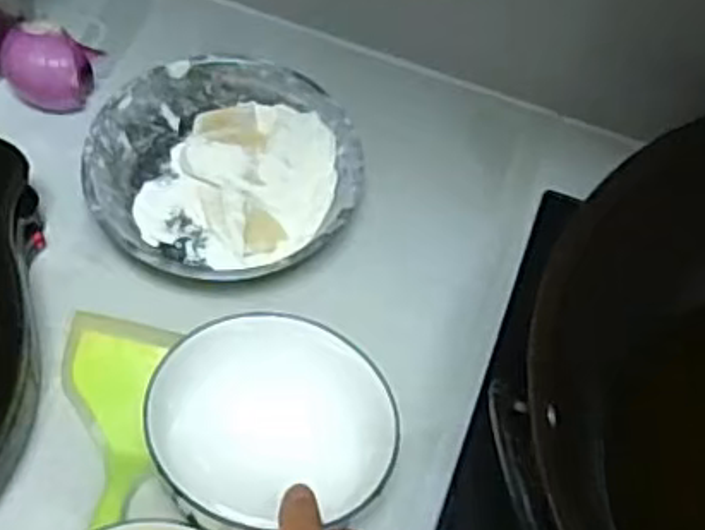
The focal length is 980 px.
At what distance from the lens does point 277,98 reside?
0.709 m

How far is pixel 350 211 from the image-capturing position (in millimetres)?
644

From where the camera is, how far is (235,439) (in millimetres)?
629

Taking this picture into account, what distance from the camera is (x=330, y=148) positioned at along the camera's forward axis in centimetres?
68.9

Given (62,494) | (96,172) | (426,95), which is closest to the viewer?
(62,494)

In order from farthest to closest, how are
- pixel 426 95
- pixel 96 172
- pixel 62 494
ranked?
pixel 426 95 > pixel 96 172 > pixel 62 494

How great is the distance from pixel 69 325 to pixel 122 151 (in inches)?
5.35

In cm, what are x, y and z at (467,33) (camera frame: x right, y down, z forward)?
(9.4, -19.0, 80.6)

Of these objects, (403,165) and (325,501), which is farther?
(403,165)

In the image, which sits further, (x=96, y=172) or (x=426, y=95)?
(x=426, y=95)

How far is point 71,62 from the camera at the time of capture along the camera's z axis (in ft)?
2.269

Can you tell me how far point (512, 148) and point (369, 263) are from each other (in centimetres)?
16.2

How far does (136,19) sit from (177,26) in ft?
0.115

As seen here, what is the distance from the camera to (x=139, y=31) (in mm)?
777

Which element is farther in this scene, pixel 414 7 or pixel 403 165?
pixel 414 7

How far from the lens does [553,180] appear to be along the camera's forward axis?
733 millimetres

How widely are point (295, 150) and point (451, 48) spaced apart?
0.195 meters

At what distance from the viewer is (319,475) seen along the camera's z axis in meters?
0.630

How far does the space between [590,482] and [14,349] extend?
317 mm

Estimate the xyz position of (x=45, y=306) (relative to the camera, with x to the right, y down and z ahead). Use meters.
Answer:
(-0.201, 0.027, 0.634)

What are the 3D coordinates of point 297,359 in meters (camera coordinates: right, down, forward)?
(-0.036, 0.061, 0.637)

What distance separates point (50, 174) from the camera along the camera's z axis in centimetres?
71.5

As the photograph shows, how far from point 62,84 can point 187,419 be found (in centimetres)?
26.0
